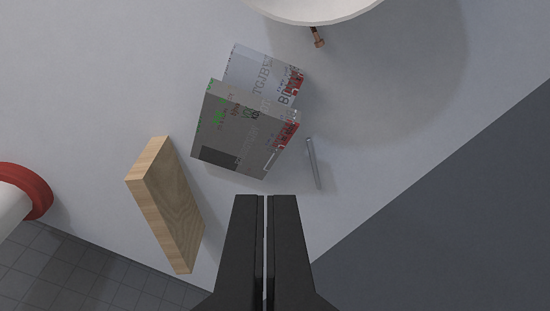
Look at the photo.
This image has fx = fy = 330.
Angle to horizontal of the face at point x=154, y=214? Roughly 0 degrees
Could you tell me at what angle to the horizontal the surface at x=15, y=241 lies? Roughly 90 degrees
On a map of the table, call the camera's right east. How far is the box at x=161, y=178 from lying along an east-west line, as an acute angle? Roughly 81 degrees
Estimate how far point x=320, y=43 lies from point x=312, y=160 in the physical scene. Roughly 14 cm
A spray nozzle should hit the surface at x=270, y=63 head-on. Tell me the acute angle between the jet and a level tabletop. Roughly 1 degree
